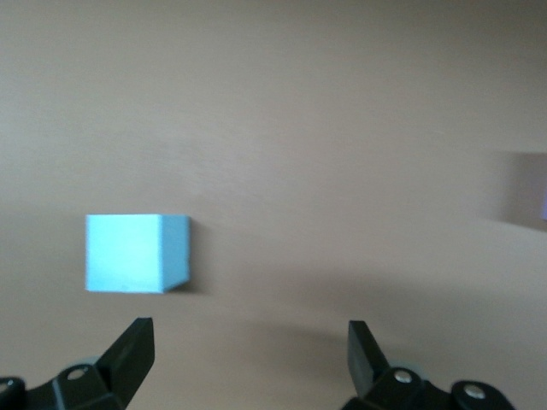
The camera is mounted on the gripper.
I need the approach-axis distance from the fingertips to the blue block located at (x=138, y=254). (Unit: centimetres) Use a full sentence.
The blue block located at (x=138, y=254) lies ahead of the gripper tips, along the gripper axis, by 8.8 centimetres.

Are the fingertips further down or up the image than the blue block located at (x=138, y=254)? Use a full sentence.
The fingertips are further down in the image.

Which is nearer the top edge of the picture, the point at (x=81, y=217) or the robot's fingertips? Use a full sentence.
The point at (x=81, y=217) is nearer the top of the picture than the robot's fingertips.

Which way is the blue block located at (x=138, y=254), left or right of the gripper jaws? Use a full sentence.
Horizontally, the blue block located at (x=138, y=254) is offset from the gripper to the left.

